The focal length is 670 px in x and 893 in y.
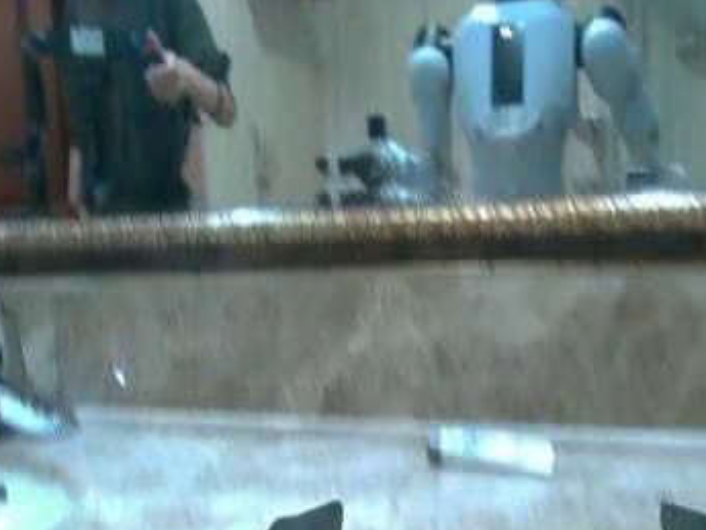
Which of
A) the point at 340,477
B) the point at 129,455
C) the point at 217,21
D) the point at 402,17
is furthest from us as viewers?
the point at 402,17

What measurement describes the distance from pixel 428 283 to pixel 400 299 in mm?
35

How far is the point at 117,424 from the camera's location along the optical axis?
2.707ft

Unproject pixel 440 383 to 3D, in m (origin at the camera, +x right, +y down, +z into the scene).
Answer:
(0.093, 0.093, 0.691)

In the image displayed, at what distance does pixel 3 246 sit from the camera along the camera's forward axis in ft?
3.046

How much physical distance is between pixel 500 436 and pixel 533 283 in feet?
0.412

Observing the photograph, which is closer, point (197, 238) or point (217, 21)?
point (197, 238)

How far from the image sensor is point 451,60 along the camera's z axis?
1.480m

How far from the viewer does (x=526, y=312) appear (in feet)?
2.136

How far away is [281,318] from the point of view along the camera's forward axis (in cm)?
77.0

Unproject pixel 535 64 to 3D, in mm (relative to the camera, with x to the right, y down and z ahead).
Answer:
(377, -312, 1353)

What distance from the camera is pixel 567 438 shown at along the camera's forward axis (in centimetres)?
61.6

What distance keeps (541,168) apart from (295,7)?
1.685m

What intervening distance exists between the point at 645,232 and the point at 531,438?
0.610 feet

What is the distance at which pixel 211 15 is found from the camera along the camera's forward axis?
2233 mm

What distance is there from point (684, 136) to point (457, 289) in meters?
2.072

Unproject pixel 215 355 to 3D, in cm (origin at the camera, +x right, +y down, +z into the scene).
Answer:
(-15.5, 7.9, 80.7)

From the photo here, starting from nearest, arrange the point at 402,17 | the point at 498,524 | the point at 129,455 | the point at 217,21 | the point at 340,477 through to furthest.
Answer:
the point at 498,524, the point at 340,477, the point at 129,455, the point at 217,21, the point at 402,17

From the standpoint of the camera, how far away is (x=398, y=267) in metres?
0.710

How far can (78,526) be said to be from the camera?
58.8 centimetres

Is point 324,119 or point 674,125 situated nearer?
point 674,125

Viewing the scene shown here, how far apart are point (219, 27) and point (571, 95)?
1248 mm
